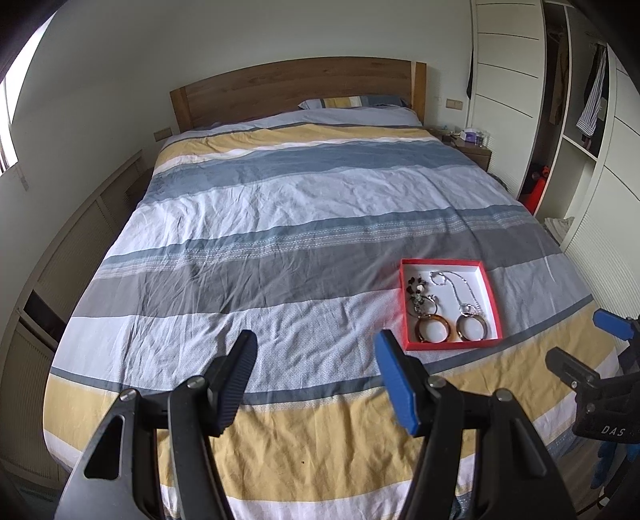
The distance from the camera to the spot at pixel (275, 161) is 1.020 meters.
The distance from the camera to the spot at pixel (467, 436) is 0.286 meters.
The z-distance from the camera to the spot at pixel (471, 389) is 0.343 meters.
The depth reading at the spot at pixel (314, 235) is 0.642 meters.
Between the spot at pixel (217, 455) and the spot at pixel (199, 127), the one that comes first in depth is the spot at pixel (217, 455).
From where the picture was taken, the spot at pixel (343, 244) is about 0.613 meters away.
